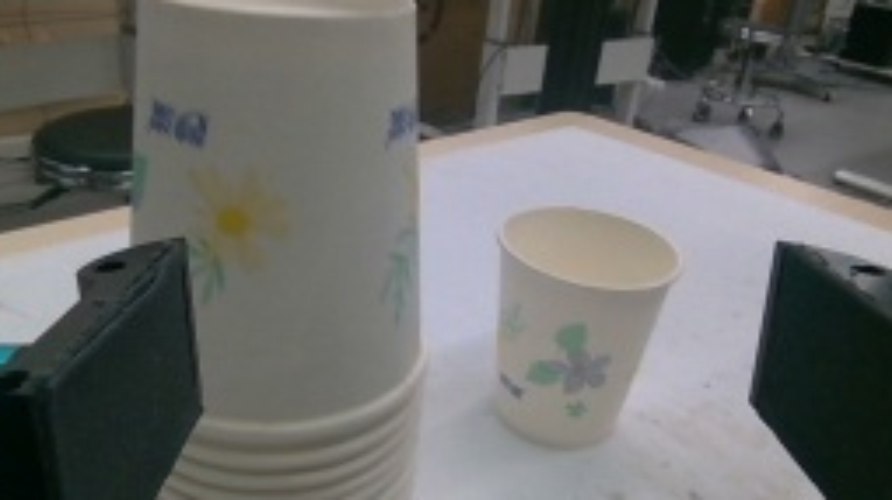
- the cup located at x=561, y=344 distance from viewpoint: 11 inches
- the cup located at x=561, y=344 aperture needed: 2 inches
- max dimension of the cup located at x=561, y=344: 4 inches
